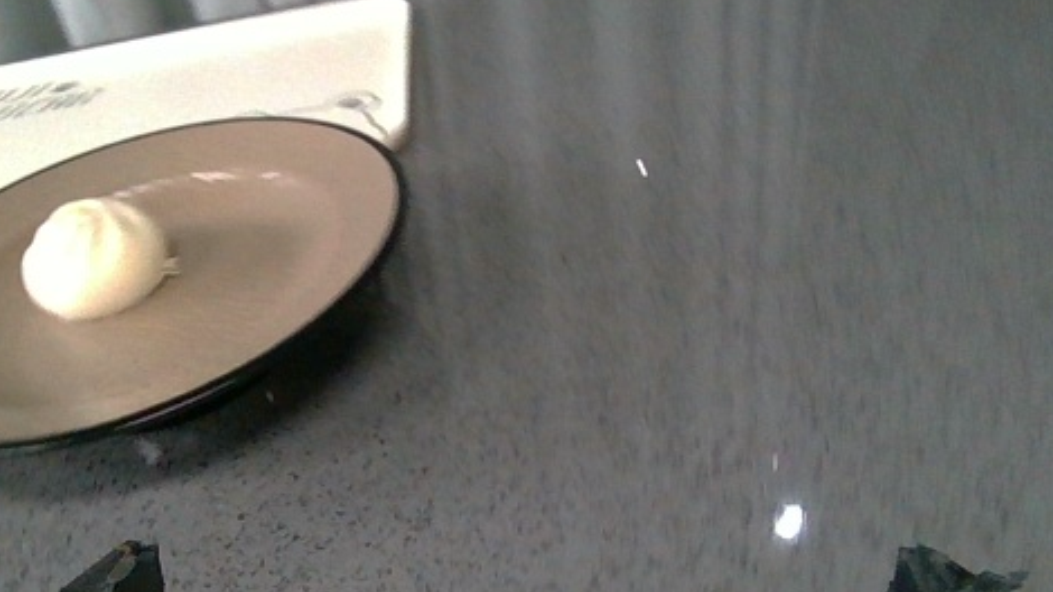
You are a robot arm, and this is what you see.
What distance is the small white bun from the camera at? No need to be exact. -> 347 mm
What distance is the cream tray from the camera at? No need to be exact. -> 622 mm
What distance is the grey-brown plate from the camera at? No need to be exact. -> 383 mm
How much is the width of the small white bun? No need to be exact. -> 58 mm
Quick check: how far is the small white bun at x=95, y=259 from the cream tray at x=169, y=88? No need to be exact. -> 319 mm
